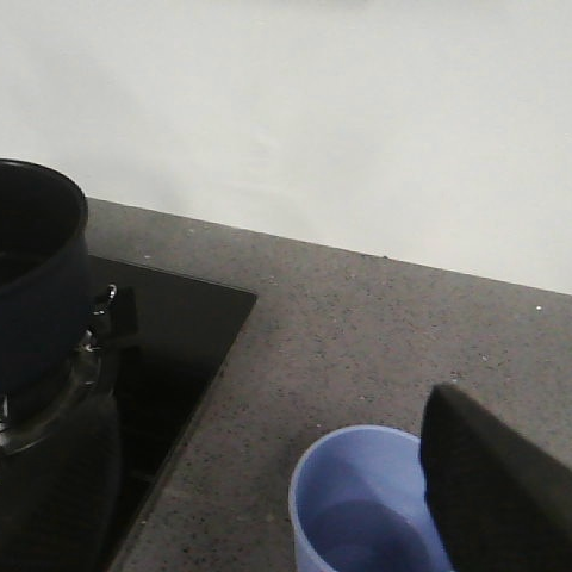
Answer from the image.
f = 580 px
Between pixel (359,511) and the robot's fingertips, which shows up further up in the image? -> In the image, the robot's fingertips appear further up.
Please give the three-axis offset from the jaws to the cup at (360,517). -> It needs 1.9 in to the right, 6.5 in down and 6.0 in forward.
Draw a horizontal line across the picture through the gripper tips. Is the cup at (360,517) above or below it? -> In the picture, the cup at (360,517) is below the gripper tips.
